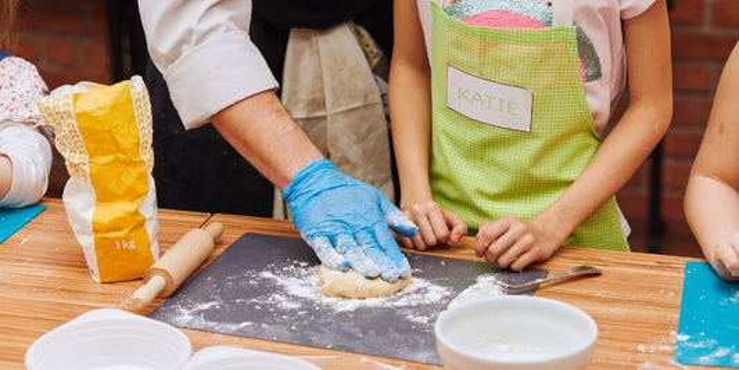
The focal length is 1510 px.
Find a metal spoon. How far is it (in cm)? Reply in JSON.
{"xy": [552, 277], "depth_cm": 161.6}
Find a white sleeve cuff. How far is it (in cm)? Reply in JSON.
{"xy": [216, 76], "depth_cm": 178.2}
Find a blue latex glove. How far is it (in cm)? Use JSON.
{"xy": [348, 222], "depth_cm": 167.9}
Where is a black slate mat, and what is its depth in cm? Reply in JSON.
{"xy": [319, 320], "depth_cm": 152.5}
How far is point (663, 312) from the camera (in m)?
1.541
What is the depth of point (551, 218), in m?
1.744
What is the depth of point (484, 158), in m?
1.858
